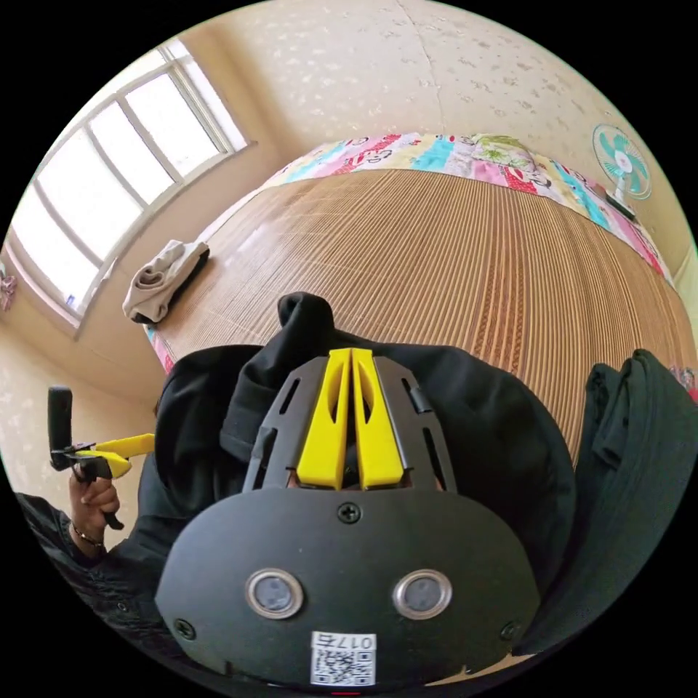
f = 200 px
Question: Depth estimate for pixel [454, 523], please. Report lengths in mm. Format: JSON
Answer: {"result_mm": 39}

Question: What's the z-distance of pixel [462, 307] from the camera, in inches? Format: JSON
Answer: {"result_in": 8.4}

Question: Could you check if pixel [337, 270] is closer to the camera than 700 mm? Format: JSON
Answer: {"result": true}

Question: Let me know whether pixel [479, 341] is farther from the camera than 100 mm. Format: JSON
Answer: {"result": true}

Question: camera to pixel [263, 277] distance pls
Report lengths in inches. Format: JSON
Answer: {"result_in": 13.6}

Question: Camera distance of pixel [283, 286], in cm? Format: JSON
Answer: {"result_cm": 31.6}

